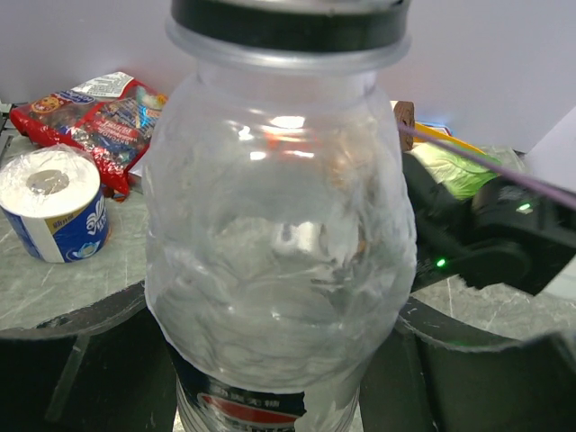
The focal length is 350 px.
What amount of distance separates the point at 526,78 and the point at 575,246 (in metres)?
0.704

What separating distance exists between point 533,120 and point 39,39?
1038mm

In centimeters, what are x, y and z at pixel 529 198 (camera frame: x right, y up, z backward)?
(18.0, 1.5, -25.9)

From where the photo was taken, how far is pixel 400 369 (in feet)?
0.259

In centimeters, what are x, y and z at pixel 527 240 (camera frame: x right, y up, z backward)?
(16.5, -1.5, -23.8)

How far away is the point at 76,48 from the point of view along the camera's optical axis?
1.858 feet

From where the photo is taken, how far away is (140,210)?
1.743ft

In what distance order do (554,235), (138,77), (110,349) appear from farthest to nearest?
(138,77) → (554,235) → (110,349)

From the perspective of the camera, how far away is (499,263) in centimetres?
24.6

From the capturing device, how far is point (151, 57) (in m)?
0.604

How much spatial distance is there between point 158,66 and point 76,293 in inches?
16.12

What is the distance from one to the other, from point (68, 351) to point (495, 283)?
276 mm

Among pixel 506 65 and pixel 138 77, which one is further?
pixel 506 65

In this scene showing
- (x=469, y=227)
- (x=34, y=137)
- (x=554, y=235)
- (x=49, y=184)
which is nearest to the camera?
(x=554, y=235)

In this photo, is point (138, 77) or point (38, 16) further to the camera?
point (138, 77)

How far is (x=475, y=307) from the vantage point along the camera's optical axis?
22.63 inches

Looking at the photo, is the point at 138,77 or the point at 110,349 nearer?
the point at 110,349

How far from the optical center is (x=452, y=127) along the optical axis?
2.824 feet

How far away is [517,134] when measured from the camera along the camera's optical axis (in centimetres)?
89.0

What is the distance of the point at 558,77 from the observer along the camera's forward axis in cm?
76.2

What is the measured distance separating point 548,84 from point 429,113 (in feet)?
0.843

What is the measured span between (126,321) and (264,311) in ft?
0.107

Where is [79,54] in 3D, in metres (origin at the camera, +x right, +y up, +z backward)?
(-0.342, 0.271, -0.576)
